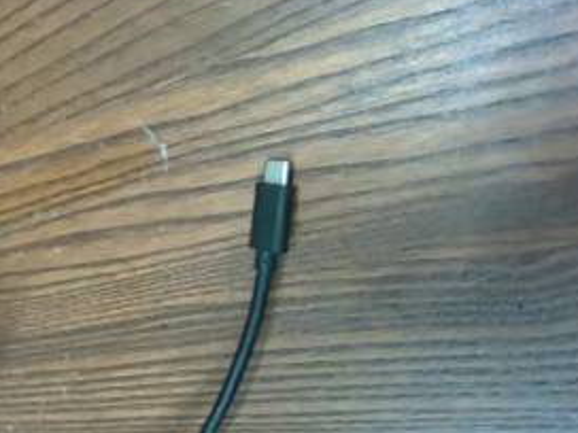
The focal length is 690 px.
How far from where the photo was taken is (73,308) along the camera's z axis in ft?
0.797

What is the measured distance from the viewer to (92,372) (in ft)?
0.805

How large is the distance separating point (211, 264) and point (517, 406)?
0.094 meters

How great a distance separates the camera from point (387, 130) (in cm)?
19.9

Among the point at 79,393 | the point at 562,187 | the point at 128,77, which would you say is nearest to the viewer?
the point at 562,187

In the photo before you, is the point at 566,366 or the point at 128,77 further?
the point at 128,77

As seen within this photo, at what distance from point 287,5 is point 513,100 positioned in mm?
64

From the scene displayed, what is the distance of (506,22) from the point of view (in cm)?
18.6

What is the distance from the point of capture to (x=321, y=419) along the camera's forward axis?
0.221m

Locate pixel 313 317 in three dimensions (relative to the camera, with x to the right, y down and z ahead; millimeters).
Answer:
(6, 30, 216)

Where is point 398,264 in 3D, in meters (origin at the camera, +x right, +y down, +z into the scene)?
(0.029, 0.013, 0.205)

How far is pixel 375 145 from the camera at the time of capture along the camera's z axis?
200mm

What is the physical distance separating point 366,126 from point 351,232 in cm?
3.0

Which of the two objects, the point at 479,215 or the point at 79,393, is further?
the point at 79,393

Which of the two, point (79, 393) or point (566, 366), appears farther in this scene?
point (79, 393)

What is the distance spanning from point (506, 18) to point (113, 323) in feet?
0.499

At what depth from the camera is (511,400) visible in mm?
203

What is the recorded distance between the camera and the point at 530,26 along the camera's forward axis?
0.185 metres

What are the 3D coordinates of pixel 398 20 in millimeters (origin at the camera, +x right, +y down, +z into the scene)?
(27, -52, 193)

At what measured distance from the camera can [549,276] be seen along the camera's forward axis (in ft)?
0.638

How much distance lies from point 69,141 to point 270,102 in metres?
0.074

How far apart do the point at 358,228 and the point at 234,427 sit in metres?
0.080

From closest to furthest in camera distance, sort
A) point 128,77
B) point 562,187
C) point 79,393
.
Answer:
point 562,187 → point 128,77 → point 79,393
